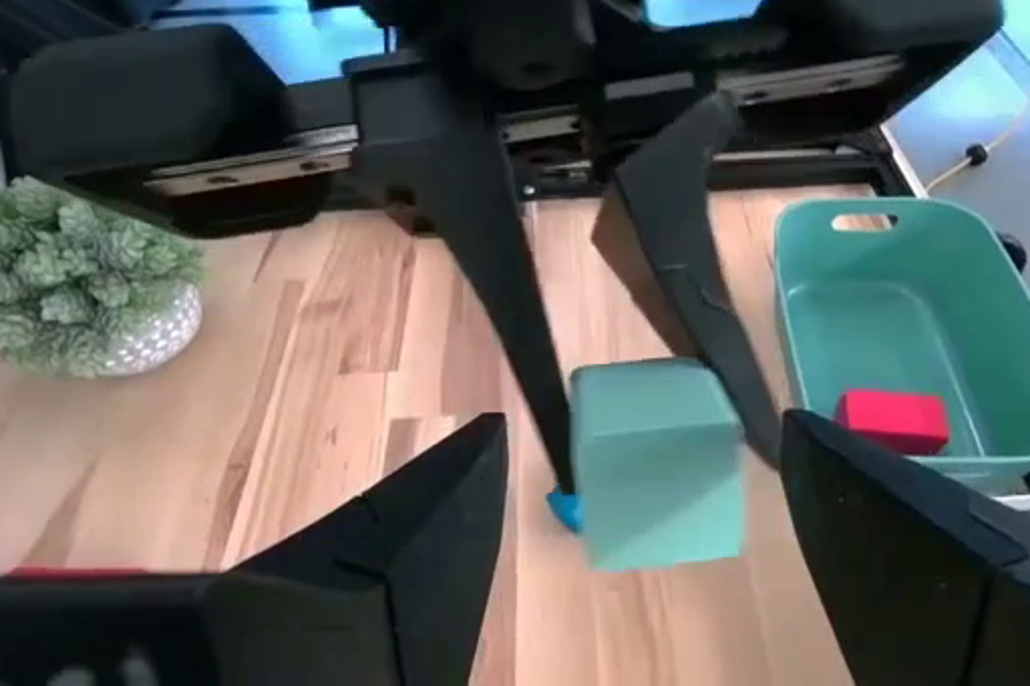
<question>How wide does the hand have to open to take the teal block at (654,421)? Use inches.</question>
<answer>1.1in</answer>
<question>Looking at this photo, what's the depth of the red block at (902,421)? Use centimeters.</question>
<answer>39.5cm</answer>
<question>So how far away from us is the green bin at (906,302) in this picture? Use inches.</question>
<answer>19.6in</answer>
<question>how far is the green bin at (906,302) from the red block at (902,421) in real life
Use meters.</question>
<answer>0.138m</answer>
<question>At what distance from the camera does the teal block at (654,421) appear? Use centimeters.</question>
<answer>11.3cm</answer>
